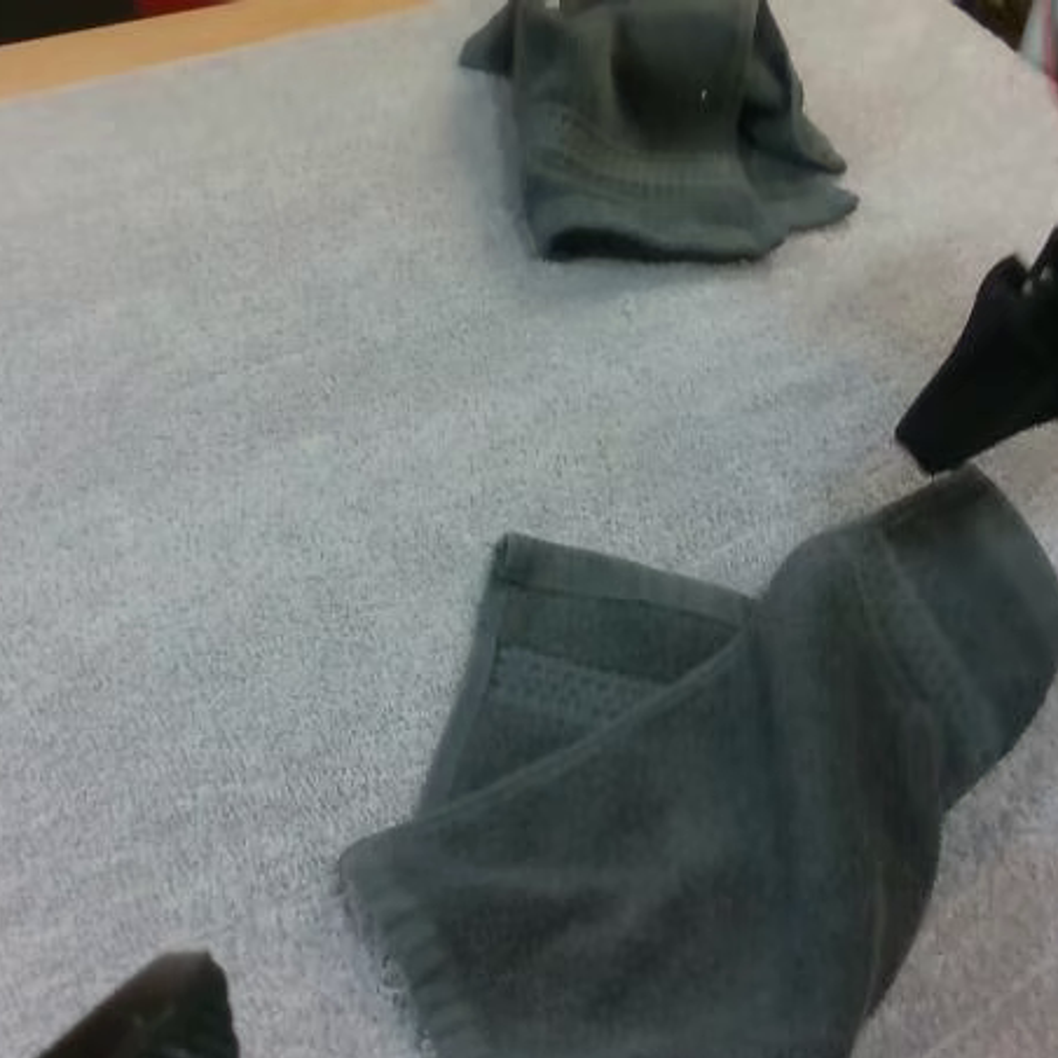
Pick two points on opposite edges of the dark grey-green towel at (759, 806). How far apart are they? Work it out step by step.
Actual size ≈ 16.7 cm
Edges: (474, 659), (928, 893)
Size in the image = √((928 - 474)² + (893 - 659)²) = 511 px
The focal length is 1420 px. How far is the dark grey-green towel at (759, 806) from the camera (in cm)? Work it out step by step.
Depth = focal length × actual size / size in the image = 1420 × 16.7 / 511 = 46.4 cm
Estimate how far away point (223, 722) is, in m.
0.470
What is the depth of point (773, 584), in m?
0.513
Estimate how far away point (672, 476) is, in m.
0.555
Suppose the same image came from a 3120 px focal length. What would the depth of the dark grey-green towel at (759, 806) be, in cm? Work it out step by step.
Depth = focal length × actual size / size in the image = 3120 × 16.7 / 511 = 102.0 cm
